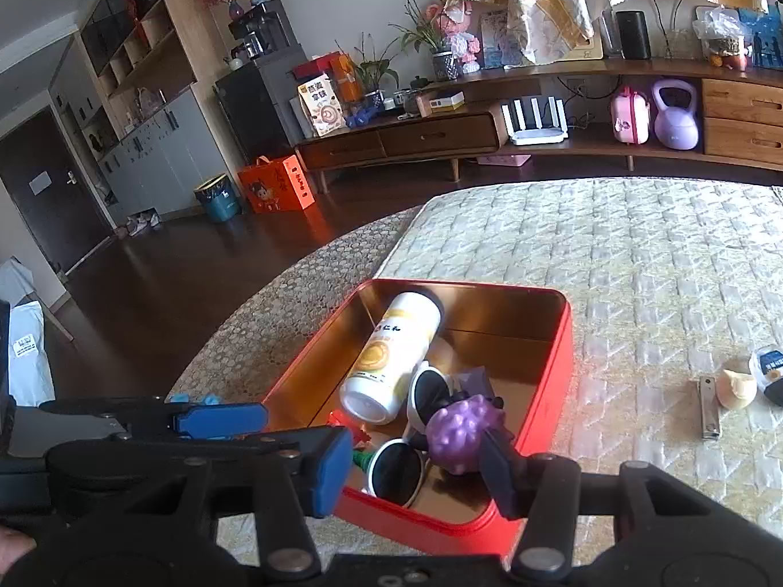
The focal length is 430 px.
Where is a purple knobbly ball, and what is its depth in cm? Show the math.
Pixel: (453, 431)
Opposite edges: (440, 466), (483, 396)
Apparent span = √((483 − 440)² + (466 − 396)²) = 82 px
Physical span ≈ 4.9 cm
Distance from the camera = focal length × physical span ÷ apparent span = 430 × 4.9 ÷ 82 = 25.7 cm
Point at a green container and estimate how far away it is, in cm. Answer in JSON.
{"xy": [218, 195], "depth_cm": 252.6}
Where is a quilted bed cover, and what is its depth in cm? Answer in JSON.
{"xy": [679, 276], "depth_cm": 34.6}
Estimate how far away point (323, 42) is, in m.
1.921
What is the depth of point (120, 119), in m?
2.913
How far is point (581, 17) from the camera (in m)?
1.205
